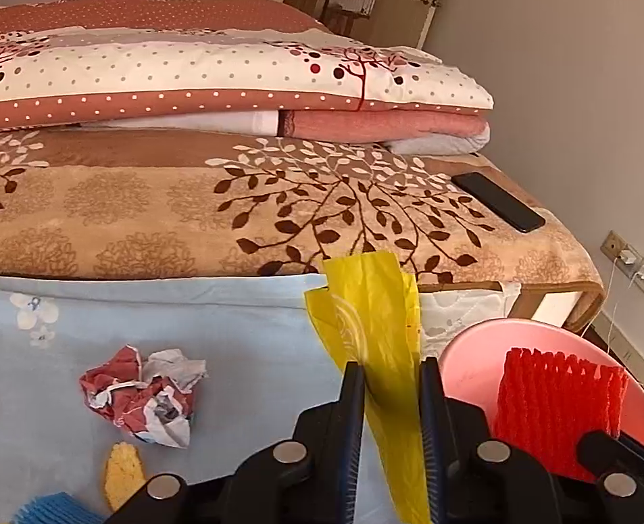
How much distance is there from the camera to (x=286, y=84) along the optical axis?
0.541 meters

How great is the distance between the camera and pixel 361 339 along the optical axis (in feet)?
0.408

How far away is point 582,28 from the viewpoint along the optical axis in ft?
4.036

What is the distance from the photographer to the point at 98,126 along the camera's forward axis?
522mm

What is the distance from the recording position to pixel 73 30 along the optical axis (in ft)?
3.174

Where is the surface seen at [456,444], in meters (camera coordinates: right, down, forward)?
(0.027, 0.038, 0.078)

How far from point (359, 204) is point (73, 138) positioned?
41.3 centimetres

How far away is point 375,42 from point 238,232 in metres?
3.020

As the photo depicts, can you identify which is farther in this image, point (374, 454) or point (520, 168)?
point (520, 168)

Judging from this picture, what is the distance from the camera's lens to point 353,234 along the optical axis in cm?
45.6

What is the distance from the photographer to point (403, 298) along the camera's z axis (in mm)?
123

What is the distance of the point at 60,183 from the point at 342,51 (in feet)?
1.459

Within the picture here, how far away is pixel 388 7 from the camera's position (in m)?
2.701

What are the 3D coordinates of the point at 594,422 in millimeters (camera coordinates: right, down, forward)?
(119, 74, 147)

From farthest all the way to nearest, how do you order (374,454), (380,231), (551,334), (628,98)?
(628,98) → (380,231) → (551,334) → (374,454)

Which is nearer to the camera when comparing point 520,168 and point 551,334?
point 551,334

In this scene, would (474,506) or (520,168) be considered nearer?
(474,506)

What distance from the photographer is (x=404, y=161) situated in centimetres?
64.7

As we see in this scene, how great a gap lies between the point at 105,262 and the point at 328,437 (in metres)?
0.351

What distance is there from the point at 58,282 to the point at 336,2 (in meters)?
3.504

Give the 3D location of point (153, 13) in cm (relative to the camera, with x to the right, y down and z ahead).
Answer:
(-60.7, -82.6, 115.3)

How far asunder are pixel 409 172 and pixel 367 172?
81mm

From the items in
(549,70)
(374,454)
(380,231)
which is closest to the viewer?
(374,454)
